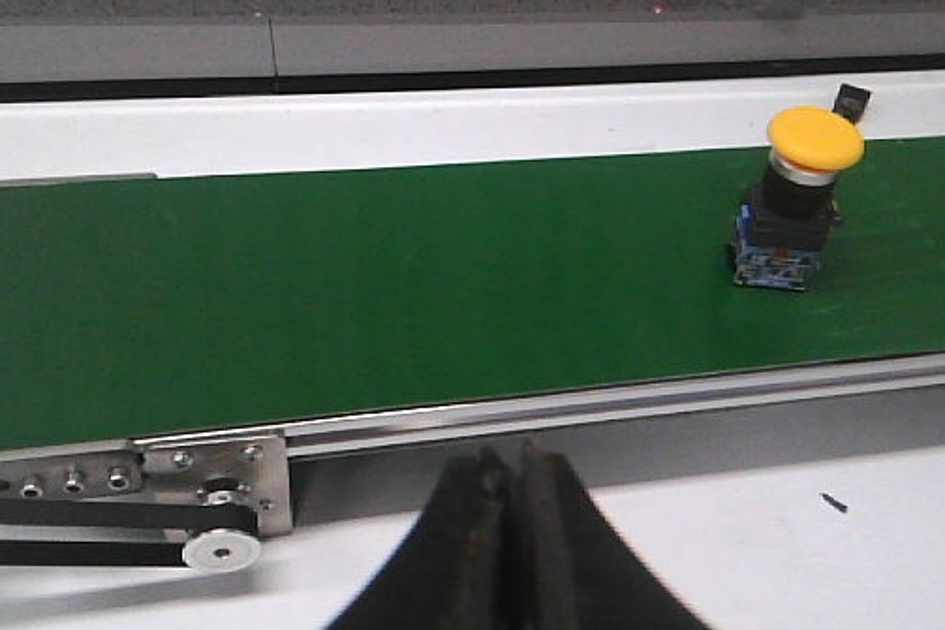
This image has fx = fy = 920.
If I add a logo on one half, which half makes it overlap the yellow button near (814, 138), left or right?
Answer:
right
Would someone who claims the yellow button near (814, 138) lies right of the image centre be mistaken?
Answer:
no
